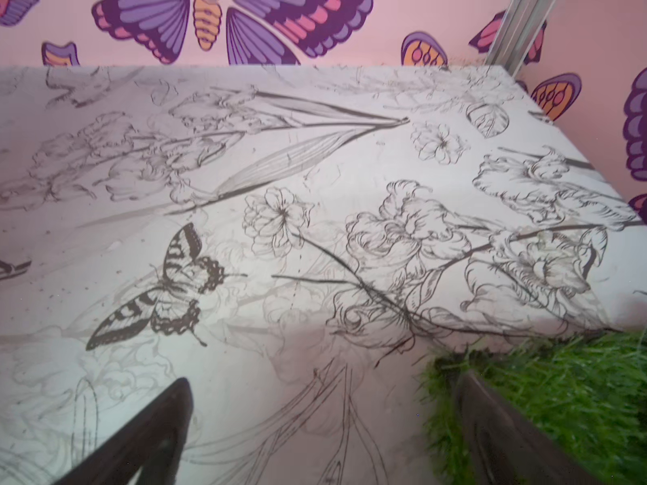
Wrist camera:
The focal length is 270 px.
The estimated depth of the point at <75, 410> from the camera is 14.0 centimeters.
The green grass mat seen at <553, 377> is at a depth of 13.3 centimeters.
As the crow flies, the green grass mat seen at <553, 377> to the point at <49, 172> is 37.8 centimeters.
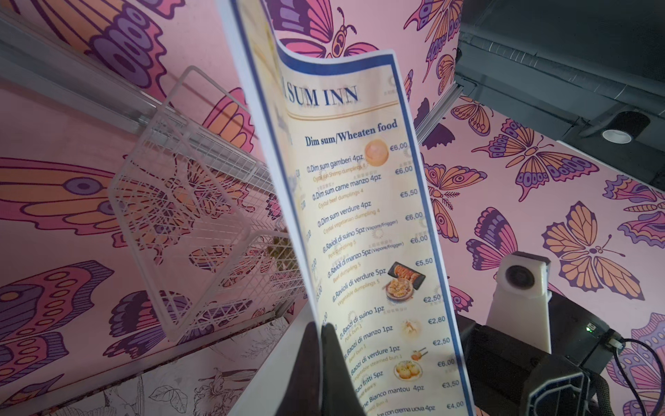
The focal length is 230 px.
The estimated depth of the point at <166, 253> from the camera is 34.5 centimeters.
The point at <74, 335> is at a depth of 31.0 centimeters.
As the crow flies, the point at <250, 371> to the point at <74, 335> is 36.7 centimeters.
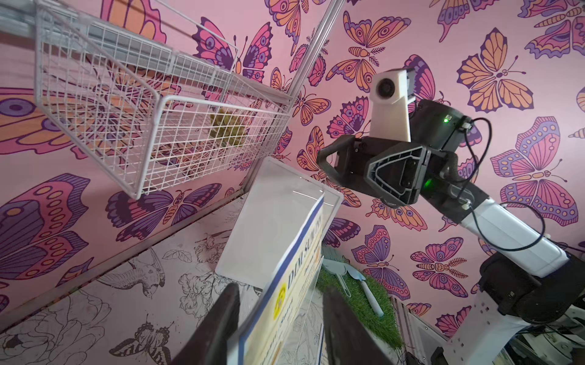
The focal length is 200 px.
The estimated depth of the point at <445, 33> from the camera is 60.0 centimeters.
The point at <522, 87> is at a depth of 56.3 centimeters.
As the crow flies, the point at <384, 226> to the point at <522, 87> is 52.7 centimeters.
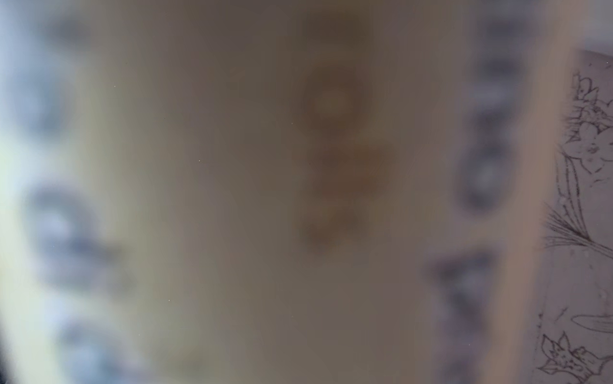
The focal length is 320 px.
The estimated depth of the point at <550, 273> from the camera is 15.4 centimeters.
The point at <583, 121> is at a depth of 16.5 centimeters.
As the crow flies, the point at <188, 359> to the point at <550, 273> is 16.4 centimeters.
